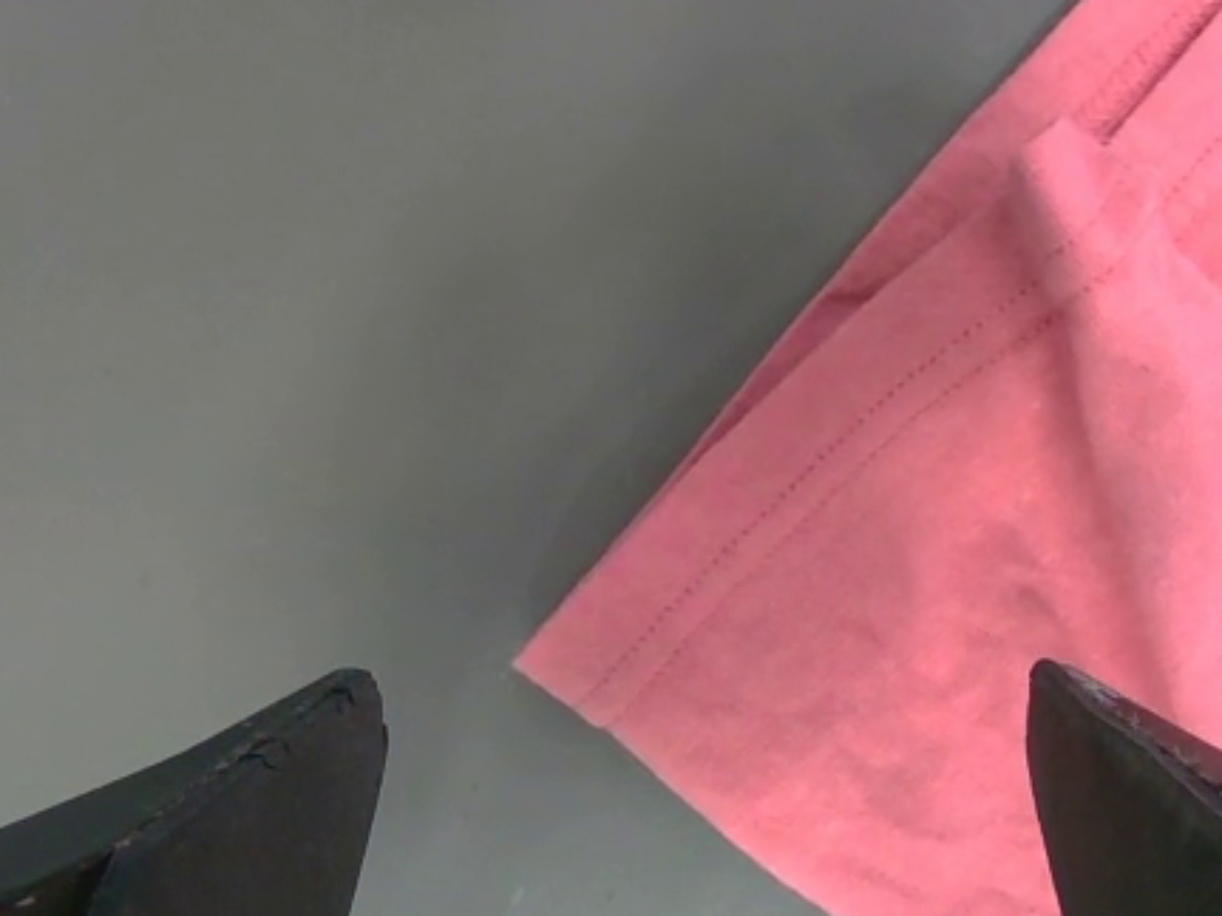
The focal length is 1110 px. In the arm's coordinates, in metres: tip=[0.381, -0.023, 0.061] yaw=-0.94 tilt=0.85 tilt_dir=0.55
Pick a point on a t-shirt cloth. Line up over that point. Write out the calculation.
T-shirt cloth: at (1183, 401)
Going straight down, the gripper lands at: (681, 660)
Offset right in the image ≈ 0.070 m
Offset up in the image ≈ 0.040 m
Image right, in the arm's axes = (cos(yaw), sin(yaw)) = (cos(-0.94), sin(-0.94)) = (0.590, -0.808)
Image up, in the arm's axes = (-sin(yaw), cos(yaw)) = (0.808, 0.590)
Move = offset right × image right + offset up × image up = 0.070 × (0.590, -0.808) + 0.040 × (0.808, 0.590) = (0.074, -0.033) m
New position = tip + move = (0.381, -0.023) + (0.074, -0.033) = (0.455, -0.056) m
Length of the move = √(0.074² + (-0.033)²) = 0.081 m
Lined up already (within 0.02 m)? 0.081 ≥ 0.02, so no
